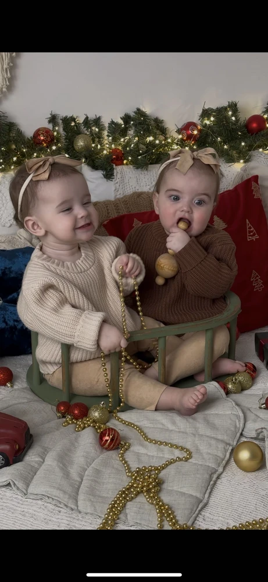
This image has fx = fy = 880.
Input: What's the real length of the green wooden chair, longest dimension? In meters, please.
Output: 0.42 m.
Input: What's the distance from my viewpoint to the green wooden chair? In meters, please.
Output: 1.65 m.
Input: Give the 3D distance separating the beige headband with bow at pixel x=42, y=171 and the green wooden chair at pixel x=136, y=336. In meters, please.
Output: 0.36 m.
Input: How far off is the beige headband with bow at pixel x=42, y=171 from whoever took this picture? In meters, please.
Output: 1.66 m.
